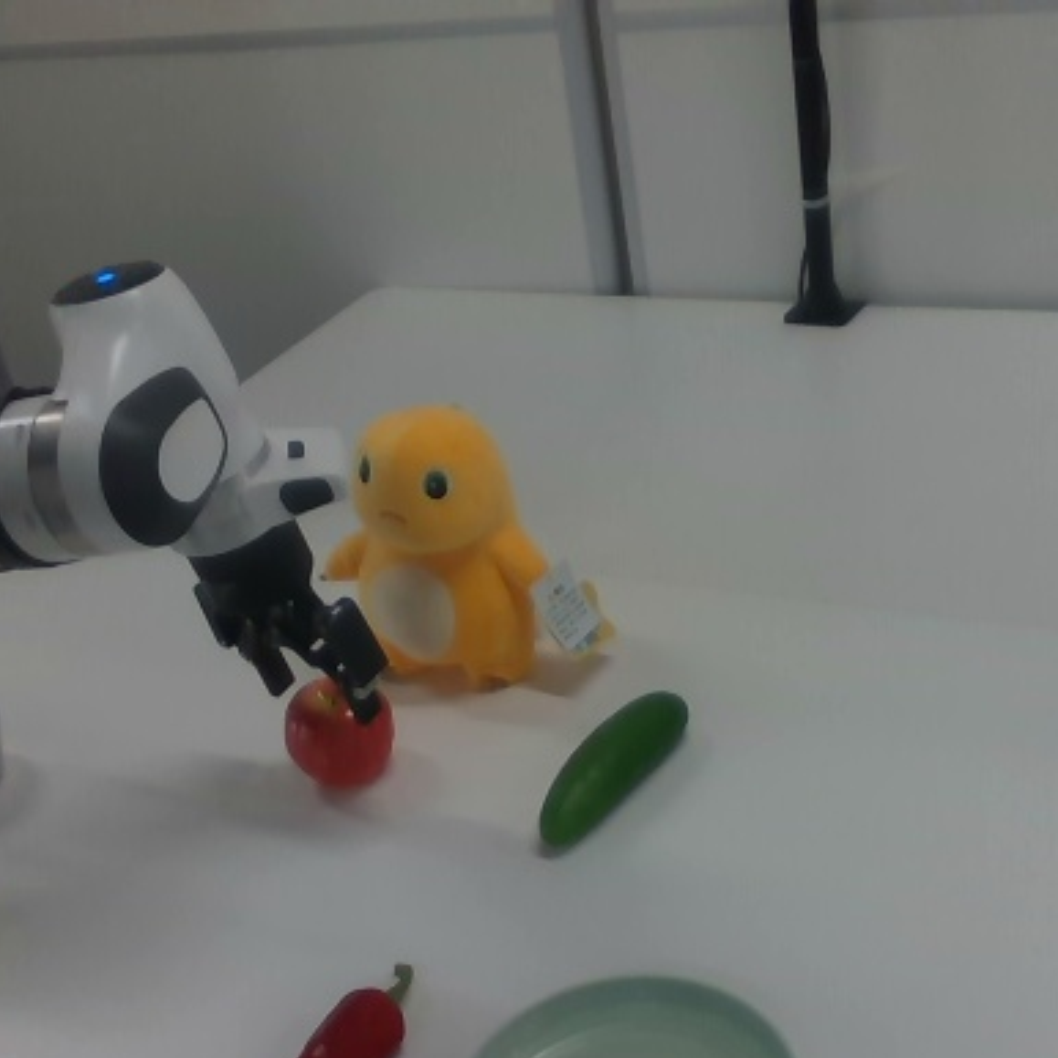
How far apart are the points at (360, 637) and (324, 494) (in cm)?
10.5
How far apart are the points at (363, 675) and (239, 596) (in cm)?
9.7
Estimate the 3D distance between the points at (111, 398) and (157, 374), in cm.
4.0
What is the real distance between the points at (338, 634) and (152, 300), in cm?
24.9
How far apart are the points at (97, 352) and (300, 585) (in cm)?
21.9
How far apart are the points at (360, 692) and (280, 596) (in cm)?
9.1
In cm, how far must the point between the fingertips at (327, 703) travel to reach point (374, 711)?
5.7
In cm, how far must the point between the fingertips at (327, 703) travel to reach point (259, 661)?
5.7
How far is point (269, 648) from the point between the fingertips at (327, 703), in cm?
5.8
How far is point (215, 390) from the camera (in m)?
1.009
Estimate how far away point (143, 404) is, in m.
0.939
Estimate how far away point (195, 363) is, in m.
0.994
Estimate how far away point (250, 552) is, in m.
1.073
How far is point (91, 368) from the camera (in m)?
0.943
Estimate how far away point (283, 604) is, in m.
1.109
